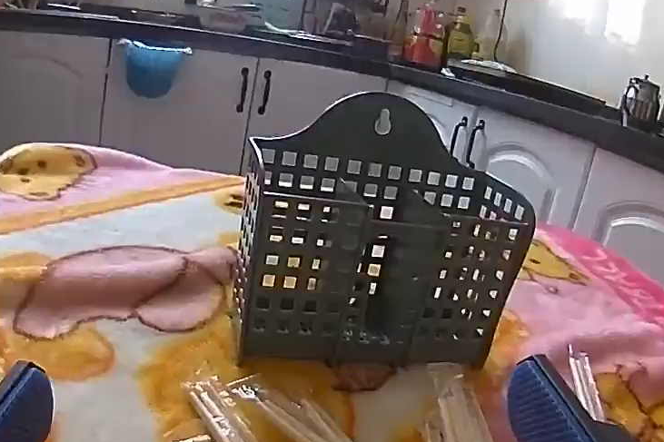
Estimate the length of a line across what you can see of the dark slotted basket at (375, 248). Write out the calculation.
Real span ≈ 17.5 cm
Edge pixels: (379, 362), (390, 95)
Apparent span = √((390 − 379)² + (362 − 95)²) = 267 px
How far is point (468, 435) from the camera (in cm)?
27.4
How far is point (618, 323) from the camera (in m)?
0.46
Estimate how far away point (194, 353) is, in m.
0.33
